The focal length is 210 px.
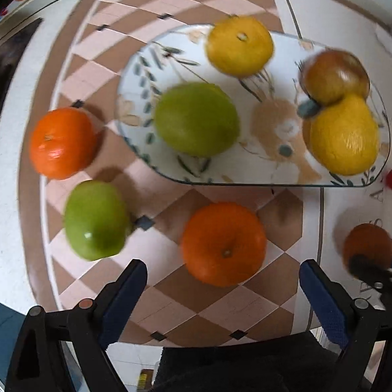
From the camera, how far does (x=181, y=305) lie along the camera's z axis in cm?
17.4

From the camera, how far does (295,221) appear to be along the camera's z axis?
0.171m

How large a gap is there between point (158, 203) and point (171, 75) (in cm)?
11.8

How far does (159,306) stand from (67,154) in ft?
0.516

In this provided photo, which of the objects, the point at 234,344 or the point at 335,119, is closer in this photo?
the point at 335,119

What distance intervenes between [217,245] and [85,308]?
8.7 cm

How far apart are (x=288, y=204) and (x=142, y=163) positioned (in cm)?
13.6

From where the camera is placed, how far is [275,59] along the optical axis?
0.161m

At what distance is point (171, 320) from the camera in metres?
0.174

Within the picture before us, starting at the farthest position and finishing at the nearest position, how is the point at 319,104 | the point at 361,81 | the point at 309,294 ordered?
1. the point at 319,104
2. the point at 361,81
3. the point at 309,294

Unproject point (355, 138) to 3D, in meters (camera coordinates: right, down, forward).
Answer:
(0.109, -0.042, 0.106)

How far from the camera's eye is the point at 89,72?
0.583 feet

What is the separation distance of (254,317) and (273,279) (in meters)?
0.046

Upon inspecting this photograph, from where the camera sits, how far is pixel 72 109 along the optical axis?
14.3 centimetres

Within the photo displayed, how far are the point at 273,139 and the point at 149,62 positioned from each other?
133 mm

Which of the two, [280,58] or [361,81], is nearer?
[361,81]

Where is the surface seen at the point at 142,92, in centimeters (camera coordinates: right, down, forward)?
(-4.9, -9.1, 15.8)

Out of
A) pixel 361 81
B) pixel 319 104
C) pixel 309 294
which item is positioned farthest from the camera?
pixel 319 104

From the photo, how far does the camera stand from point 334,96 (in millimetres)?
126

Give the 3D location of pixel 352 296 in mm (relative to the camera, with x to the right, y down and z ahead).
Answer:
(182, 120, 167)

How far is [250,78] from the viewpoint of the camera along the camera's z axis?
16.4 centimetres

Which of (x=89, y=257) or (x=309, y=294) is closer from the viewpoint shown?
(x=309, y=294)

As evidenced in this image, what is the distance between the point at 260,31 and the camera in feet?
0.361
